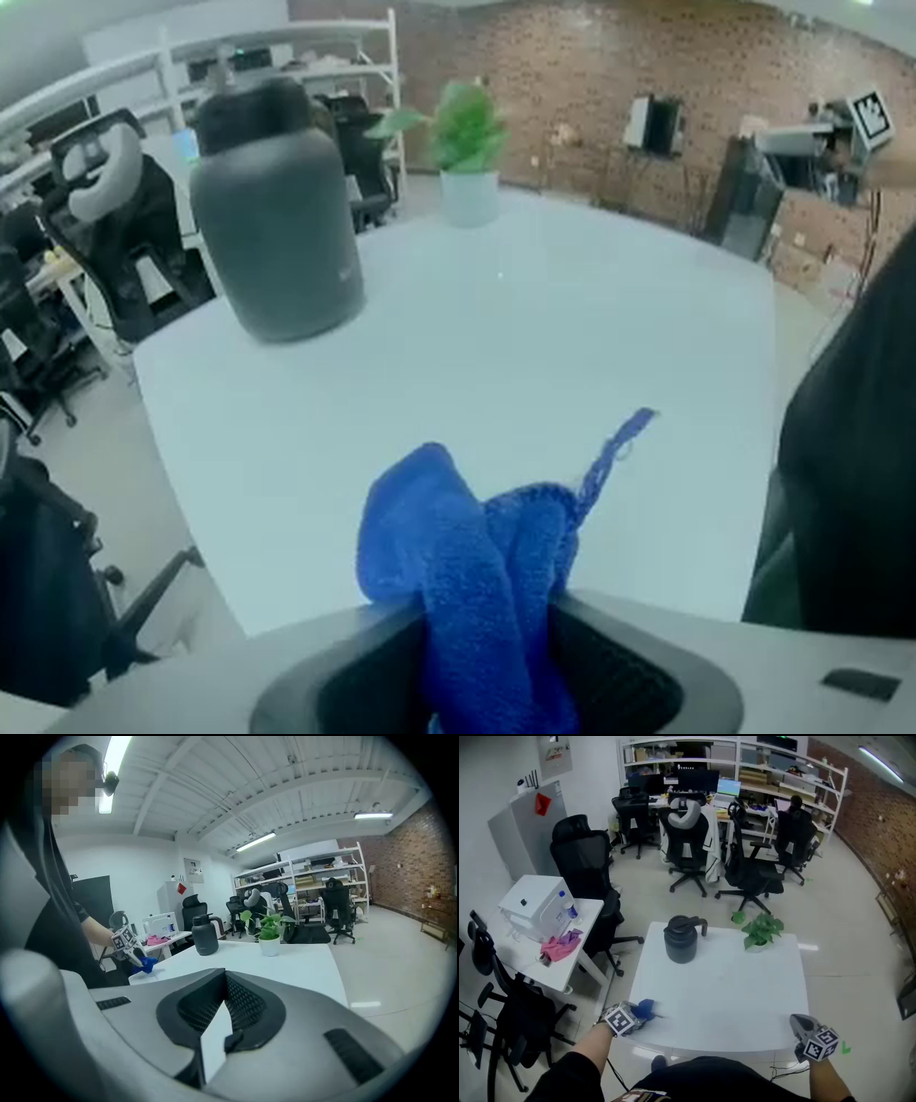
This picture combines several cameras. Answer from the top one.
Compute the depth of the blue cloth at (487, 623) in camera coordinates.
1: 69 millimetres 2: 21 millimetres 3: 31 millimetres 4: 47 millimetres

1

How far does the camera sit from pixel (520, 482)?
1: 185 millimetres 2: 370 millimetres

1

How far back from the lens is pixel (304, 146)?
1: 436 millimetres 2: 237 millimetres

2

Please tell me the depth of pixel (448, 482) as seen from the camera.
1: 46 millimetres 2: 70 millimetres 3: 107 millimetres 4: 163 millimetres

3

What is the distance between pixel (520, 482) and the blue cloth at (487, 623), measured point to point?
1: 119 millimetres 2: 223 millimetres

1

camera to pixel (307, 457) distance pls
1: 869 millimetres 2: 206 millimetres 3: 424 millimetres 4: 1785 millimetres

2

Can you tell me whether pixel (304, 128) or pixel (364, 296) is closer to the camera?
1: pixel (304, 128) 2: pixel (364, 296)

1

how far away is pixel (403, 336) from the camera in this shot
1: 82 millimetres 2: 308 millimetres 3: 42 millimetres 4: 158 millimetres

2

